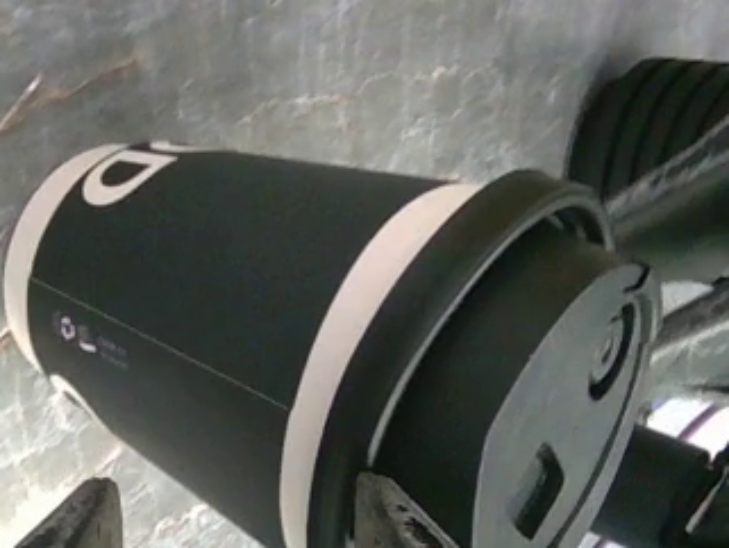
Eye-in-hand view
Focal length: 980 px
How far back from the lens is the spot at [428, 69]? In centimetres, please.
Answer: Approximately 33.2 cm.
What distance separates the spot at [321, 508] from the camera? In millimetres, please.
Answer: Approximately 150 mm.
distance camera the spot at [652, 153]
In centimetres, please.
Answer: Approximately 40.9 cm.
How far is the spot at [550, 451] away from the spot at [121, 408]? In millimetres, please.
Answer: Approximately 80 mm.
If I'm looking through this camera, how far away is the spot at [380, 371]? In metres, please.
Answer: Approximately 0.148 m.
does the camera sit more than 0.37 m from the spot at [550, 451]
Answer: No.
